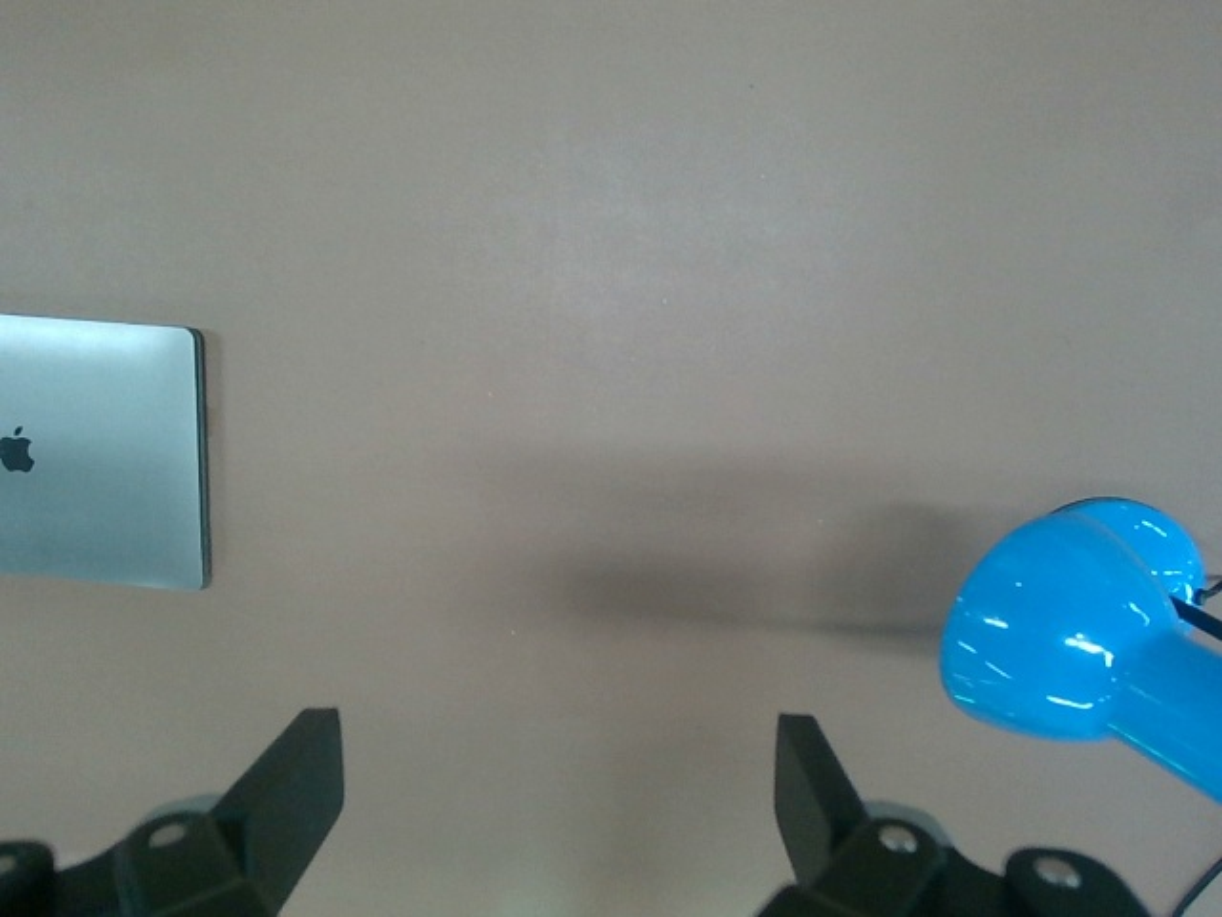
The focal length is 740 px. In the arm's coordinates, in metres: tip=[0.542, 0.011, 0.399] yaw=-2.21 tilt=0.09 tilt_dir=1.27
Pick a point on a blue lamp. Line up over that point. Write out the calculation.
Blue lamp: pixel (1066, 644)
Going straight down, the gripper lands at: (642, 462)
Gap right in the image ≈ 0.195 m
Gap up in the image ≈ -0.047 m
Image right, in the arm's axes = (cos(yaw), sin(yaw)) = (cos(-2.21), sin(-2.21)) = (-0.597, -0.803)
Image up, in the arm's axes = (-sin(yaw), cos(yaw)) = (0.803, -0.597)
Move = gap right × image right + gap up × image up = 0.195 × (-0.597, -0.803) + (-0.047) × (0.803, -0.597) = (-0.154, -0.129) m
New position = tip + move = (0.542, 0.011) + (-0.154, -0.129) = (0.388, -0.118) m
Length of the move = √((-0.154)² + (-0.129)²) = 0.201 m
Lined up before the move (within 0.02 m)? 0.201 ≥ 0.02, so no
